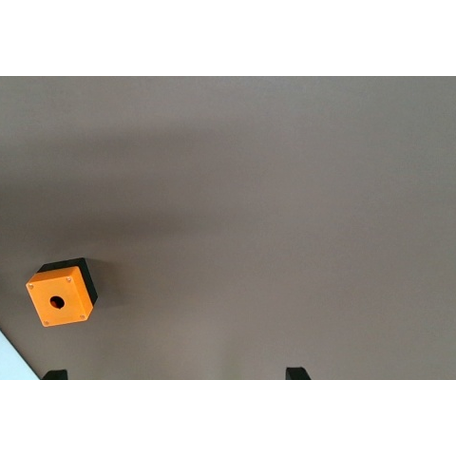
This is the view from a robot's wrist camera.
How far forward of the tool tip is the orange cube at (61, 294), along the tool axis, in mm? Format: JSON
{"answer_mm": 367}
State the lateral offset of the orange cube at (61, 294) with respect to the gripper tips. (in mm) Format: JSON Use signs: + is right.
{"right_mm": -190}
